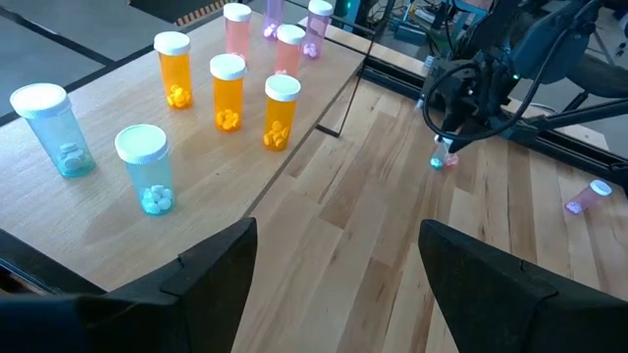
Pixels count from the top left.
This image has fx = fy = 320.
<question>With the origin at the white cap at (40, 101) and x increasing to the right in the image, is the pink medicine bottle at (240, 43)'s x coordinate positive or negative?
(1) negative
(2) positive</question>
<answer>(2)</answer>
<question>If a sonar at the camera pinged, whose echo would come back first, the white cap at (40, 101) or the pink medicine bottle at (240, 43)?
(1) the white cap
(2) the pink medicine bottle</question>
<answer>(1)</answer>
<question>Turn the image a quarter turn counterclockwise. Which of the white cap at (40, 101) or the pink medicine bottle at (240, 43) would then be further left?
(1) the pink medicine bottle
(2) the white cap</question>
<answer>(1)</answer>
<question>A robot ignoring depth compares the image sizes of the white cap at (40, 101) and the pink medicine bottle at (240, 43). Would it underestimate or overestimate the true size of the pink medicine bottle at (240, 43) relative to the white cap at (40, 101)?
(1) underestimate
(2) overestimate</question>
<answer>(1)</answer>
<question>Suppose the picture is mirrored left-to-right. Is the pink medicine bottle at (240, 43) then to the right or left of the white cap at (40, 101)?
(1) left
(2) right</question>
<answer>(1)</answer>
